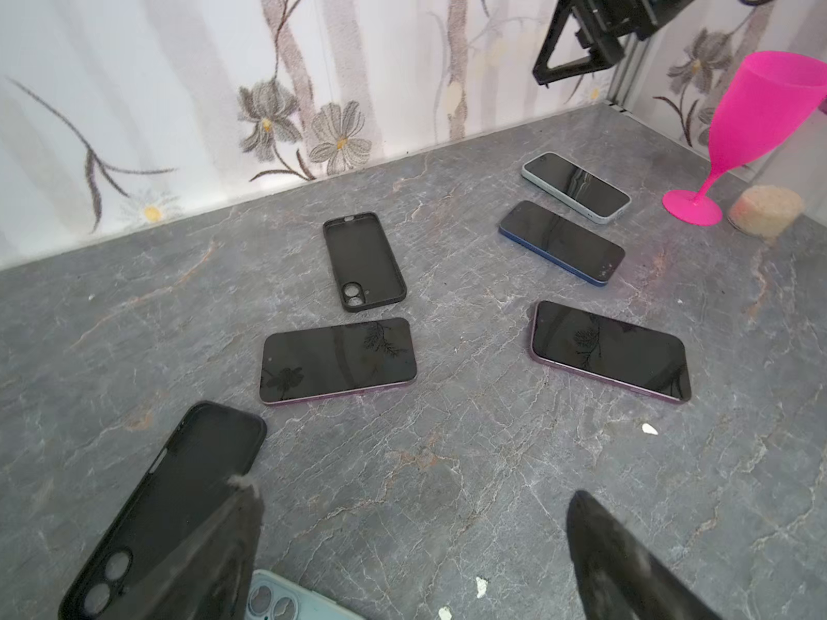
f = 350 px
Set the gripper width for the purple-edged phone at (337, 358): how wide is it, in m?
0.067 m.
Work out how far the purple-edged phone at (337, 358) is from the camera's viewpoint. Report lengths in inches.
13.3 in.
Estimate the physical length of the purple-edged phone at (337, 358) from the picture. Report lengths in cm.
14.6 cm.
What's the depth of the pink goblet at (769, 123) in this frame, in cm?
36.5 cm.
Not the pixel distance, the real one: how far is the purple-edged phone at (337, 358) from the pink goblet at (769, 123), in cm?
50.5 cm.
